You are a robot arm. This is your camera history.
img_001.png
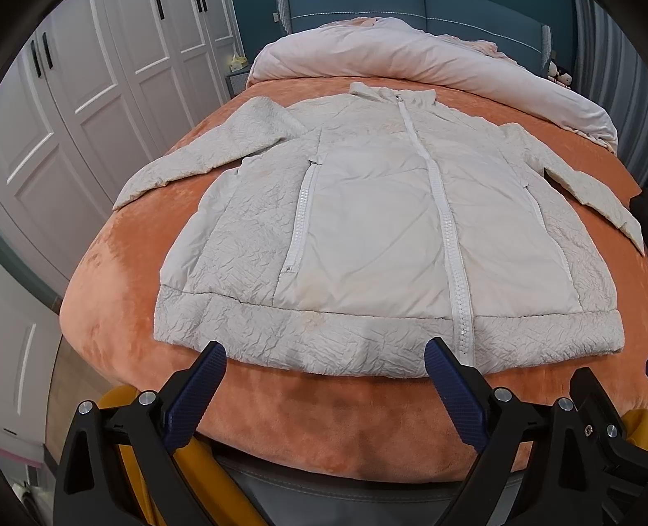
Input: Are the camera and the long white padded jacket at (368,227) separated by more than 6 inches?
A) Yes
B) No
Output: A) Yes
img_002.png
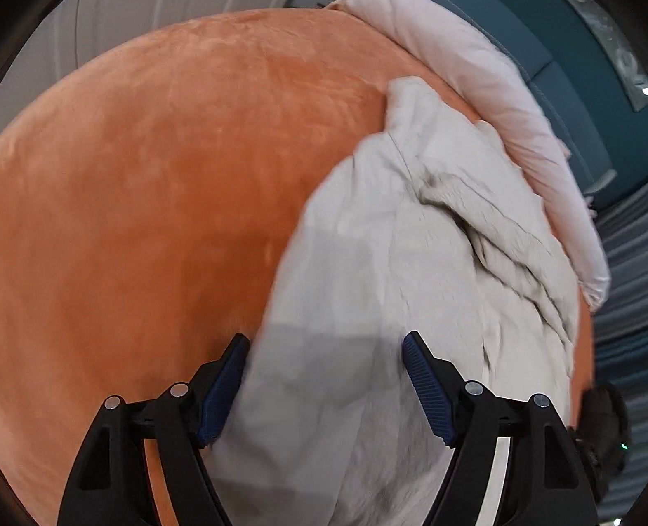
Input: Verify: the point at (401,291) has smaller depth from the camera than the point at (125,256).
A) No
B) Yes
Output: A) No
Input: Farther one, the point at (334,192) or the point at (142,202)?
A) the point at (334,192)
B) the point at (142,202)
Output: A) the point at (334,192)
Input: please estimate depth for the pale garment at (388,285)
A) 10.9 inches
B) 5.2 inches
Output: B) 5.2 inches
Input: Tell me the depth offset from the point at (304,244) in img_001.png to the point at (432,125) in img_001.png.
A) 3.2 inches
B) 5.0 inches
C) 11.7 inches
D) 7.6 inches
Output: D) 7.6 inches
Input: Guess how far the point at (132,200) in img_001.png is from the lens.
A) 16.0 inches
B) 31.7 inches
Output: A) 16.0 inches
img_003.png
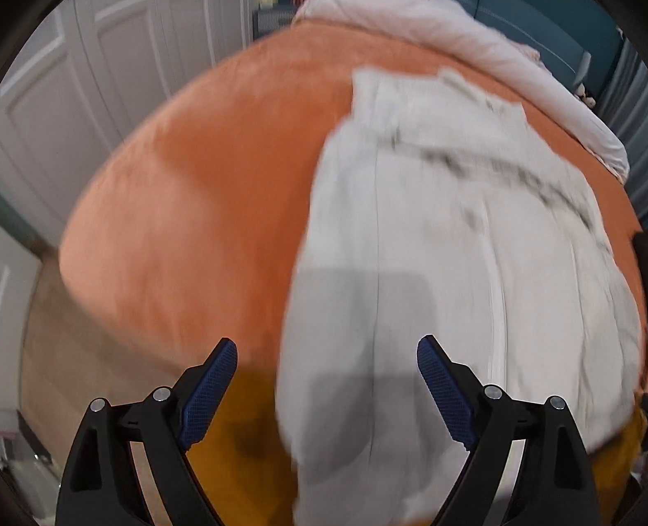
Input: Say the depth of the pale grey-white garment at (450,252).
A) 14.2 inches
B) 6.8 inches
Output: B) 6.8 inches
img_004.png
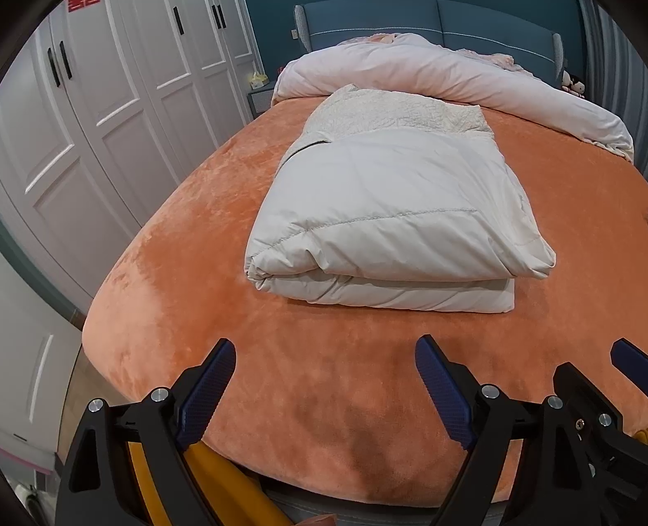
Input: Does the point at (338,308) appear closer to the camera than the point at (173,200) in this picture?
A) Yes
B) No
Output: A) Yes
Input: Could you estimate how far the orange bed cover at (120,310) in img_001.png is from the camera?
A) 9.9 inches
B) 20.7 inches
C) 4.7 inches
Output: A) 9.9 inches
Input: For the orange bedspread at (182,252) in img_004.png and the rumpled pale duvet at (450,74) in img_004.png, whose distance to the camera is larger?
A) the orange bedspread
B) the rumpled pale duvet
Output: B) the rumpled pale duvet
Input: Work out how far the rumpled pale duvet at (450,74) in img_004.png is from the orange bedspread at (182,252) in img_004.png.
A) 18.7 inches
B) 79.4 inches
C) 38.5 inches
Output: C) 38.5 inches
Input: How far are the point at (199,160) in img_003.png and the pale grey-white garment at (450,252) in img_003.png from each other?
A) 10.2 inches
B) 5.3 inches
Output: A) 10.2 inches
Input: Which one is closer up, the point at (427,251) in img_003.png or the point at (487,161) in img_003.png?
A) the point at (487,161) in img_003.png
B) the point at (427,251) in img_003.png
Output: B) the point at (427,251) in img_003.png
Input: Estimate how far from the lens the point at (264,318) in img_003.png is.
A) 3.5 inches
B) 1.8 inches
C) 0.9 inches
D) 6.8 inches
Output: D) 6.8 inches
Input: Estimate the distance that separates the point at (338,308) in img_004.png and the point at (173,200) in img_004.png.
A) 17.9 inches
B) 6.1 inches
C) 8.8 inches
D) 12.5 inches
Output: A) 17.9 inches
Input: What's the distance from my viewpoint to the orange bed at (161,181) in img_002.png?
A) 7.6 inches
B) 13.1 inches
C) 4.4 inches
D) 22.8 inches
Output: C) 4.4 inches
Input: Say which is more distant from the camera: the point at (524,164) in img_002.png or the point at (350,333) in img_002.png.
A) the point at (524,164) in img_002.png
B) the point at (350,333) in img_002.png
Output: A) the point at (524,164) in img_002.png
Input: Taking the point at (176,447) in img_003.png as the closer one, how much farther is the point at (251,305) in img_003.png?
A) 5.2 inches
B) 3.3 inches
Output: A) 5.2 inches
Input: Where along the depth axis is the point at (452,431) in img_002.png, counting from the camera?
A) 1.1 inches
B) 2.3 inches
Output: B) 2.3 inches
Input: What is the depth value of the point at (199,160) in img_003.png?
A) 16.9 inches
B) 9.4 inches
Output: B) 9.4 inches
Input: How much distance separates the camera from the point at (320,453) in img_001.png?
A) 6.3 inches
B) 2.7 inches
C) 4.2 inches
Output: A) 6.3 inches
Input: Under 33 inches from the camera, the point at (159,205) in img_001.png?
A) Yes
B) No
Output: A) Yes
